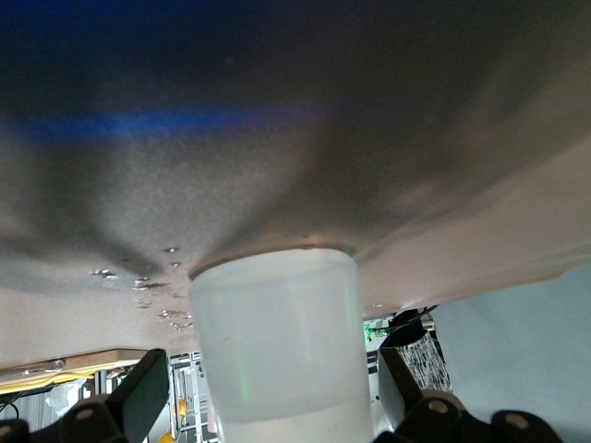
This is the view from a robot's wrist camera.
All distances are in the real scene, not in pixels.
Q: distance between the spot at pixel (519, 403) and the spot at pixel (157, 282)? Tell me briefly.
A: ~194.1 cm
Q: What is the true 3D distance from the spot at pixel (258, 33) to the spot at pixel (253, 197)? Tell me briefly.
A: Around 4.2 cm.
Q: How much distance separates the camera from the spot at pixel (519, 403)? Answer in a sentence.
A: It's 157.8 cm away.
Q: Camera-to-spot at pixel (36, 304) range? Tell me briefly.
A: Maybe 13.8 cm.
